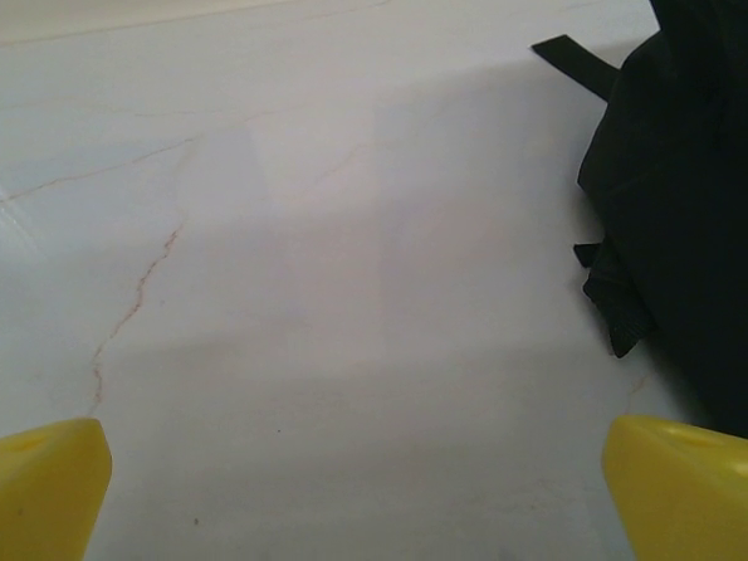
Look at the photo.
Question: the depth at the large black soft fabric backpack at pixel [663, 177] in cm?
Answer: From where the picture was taken, the large black soft fabric backpack is about 15.2 cm away.

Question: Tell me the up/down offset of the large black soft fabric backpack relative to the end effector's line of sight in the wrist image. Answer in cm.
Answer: To bring the jaws onto the large black soft fabric backpack vertically in the wrist view, the gripper should travel 2.9 cm up.

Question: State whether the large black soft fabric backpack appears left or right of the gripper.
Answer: Measured against the claw, the large black soft fabric backpack lies right.

